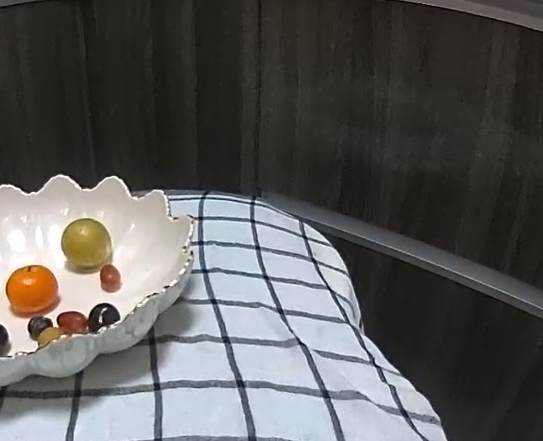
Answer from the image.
camera range to the surface at (426, 408) ... 34.1 centimetres
camera range to the surface at (235, 337) ... 39.9 centimetres
camera range to the surface at (105, 24) ... 83.0 centimetres
camera range to the surface at (180, 96) ... 80.6 centimetres
camera range to the surface at (47, 71) ... 82.9 centimetres
camera range to the surface at (360, 79) ... 63.8 centimetres
